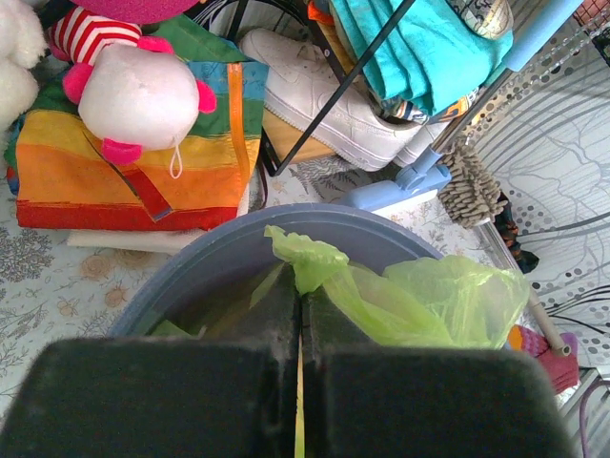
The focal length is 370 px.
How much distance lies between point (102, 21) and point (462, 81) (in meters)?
0.38

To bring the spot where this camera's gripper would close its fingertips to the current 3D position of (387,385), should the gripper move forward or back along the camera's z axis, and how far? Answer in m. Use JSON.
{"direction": "back", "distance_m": 0.117}

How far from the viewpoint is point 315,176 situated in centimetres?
58.6

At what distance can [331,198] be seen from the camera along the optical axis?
0.58 m

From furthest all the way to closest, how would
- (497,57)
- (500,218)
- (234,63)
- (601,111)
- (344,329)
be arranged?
1. (500,218)
2. (601,111)
3. (234,63)
4. (497,57)
5. (344,329)

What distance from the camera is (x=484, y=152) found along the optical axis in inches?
31.07

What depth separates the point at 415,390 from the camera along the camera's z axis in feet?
0.10

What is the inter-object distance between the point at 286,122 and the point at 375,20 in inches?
8.42

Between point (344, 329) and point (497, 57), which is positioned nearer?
point (344, 329)

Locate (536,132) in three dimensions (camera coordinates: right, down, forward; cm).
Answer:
(44.1, -19.5, 69.8)

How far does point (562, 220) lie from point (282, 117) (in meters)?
0.56

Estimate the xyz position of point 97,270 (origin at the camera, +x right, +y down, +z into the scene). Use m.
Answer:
(-0.224, 0.039, 0.399)

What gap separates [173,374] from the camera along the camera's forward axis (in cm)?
3.3

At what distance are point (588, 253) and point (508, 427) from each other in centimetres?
82.0

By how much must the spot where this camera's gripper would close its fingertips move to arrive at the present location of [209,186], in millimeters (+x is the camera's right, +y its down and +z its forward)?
(-110, -72, 283)

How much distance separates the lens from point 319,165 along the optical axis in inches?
23.53

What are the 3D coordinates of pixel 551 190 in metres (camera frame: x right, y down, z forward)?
(0.471, -0.084, 0.699)

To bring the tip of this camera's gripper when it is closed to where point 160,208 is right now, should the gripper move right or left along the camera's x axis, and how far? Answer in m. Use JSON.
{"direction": "left", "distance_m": 0.153}

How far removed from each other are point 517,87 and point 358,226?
68.6 cm

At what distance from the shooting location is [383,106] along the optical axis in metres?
0.41

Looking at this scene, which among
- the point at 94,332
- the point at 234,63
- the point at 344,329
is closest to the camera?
the point at 344,329

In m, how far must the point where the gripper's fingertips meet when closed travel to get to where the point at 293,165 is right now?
0.44

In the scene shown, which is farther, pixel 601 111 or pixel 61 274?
pixel 601 111

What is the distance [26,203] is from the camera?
1.163 feet

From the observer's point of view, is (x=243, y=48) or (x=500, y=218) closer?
(x=243, y=48)

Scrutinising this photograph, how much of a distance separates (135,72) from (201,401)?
1.387ft

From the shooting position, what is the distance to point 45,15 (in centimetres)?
38.6
